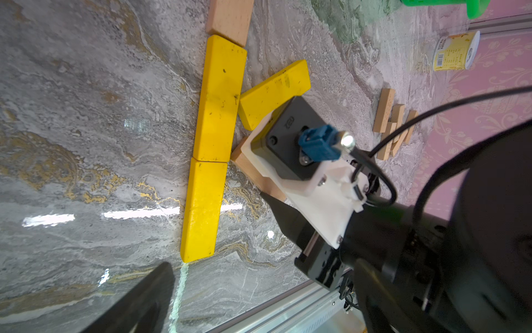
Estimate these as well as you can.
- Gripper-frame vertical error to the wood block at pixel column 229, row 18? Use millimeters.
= 116 up
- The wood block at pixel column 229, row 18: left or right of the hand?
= left
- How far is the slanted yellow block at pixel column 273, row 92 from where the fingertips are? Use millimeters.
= 144
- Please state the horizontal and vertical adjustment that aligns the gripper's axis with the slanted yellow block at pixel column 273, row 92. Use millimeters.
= 9 to the right, 64 up
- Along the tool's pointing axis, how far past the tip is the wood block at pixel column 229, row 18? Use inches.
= 4.2
